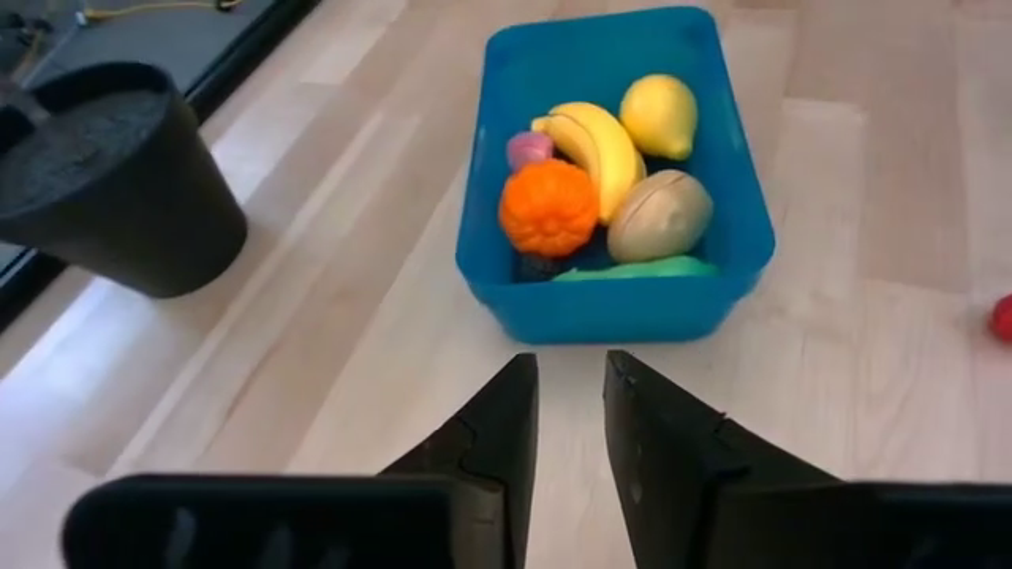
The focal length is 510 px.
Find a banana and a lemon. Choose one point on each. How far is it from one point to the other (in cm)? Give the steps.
Banana: pixel (593, 146), depth ≈ 27.9 cm
Lemon: pixel (658, 116), depth ≈ 27.5 cm
Gap across the image ≈ 3.8 cm
Depth gap = 27.9 − 27.5 = 0.4 cm
Straight-line distance = √(gap across the image² + depth gap²) = √(3.8² + 0.4²) = 3.8 cm
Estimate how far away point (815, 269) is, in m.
0.254
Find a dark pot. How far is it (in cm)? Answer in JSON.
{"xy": [117, 188], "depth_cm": 24.0}
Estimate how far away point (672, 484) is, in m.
0.058
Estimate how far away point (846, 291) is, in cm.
24.4
